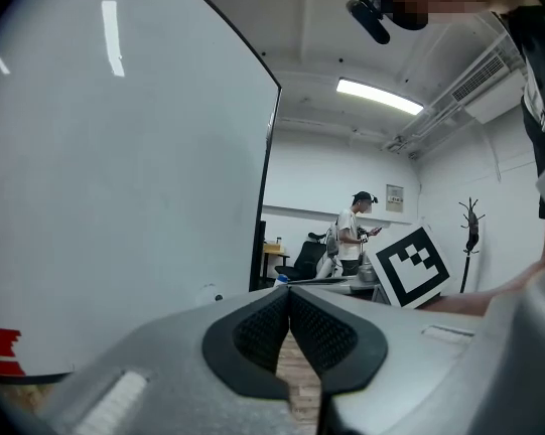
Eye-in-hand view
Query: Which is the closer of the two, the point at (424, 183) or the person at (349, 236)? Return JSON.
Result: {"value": "person at (349, 236)"}
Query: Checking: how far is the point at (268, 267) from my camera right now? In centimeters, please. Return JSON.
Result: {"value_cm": 271.9}
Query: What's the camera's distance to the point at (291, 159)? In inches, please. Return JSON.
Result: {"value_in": 112.7}
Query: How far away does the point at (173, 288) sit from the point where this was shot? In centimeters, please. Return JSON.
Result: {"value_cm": 28.0}
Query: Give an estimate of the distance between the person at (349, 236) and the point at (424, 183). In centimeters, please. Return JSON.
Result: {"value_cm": 258.2}
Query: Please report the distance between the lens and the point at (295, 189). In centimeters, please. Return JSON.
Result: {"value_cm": 284.2}
